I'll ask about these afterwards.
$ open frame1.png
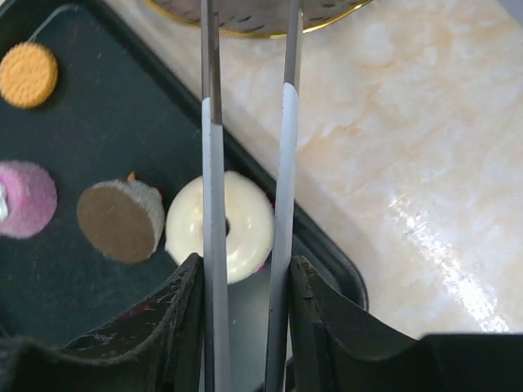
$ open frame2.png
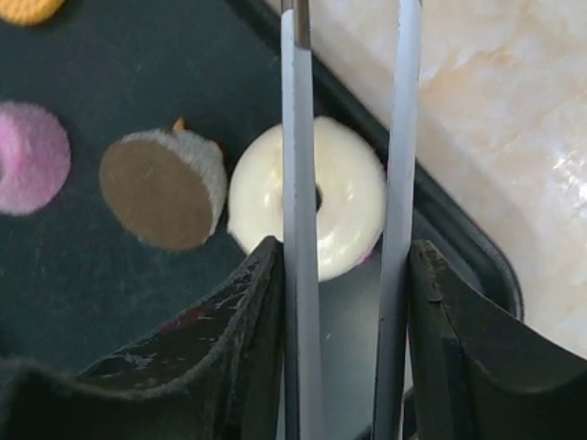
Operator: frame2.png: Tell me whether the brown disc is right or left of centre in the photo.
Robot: left
